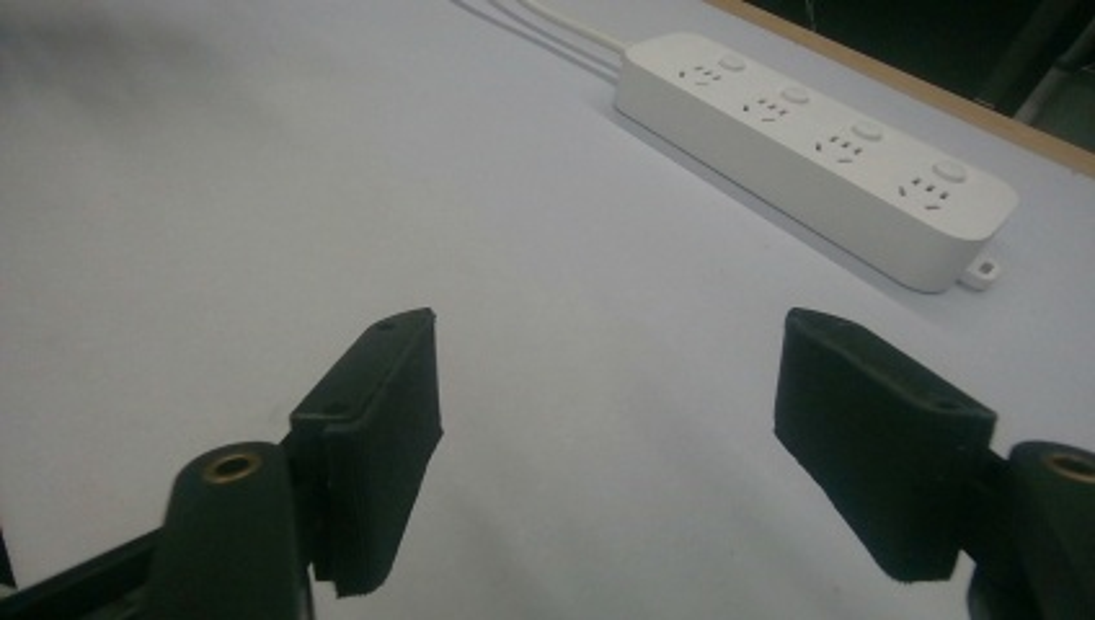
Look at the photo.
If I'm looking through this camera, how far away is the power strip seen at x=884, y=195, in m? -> Roughly 0.238m.
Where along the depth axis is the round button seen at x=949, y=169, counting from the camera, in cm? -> I'd say 25.5cm.
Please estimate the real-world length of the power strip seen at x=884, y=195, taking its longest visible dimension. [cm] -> I'd guess 18.9cm.
